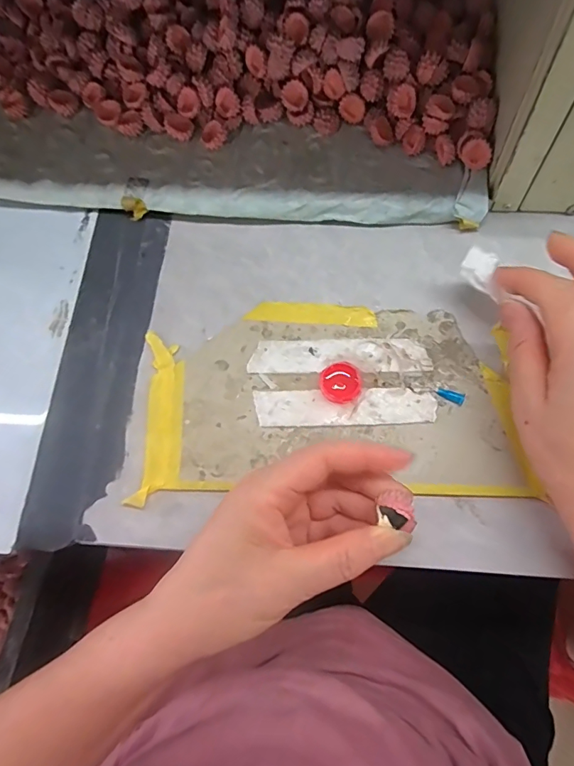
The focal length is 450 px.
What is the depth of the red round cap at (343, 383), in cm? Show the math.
Endpoints: (318, 383), (362, 383)
Actual span ≈ 2.8 cm
Apparent span = 362 − 318 = 44 px
Depth = focal length × actual span / apparent span = 450 × 2.8 / 44 = 28.6 cm
